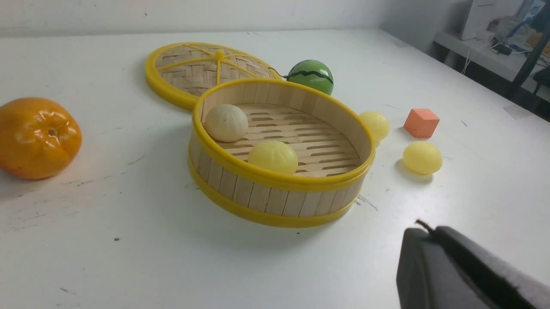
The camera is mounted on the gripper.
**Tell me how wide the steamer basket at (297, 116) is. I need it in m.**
Looks like 0.200 metres.

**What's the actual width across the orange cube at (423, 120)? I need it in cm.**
I'd say 4.7 centimetres.

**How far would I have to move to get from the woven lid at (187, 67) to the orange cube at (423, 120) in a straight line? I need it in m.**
I get 0.368 metres.

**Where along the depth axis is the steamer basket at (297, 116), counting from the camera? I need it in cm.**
Around 53.6 centimetres.

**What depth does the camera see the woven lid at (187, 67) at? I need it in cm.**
57.8 centimetres or so.

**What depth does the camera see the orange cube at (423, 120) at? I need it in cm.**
I'd say 60.5 centimetres.

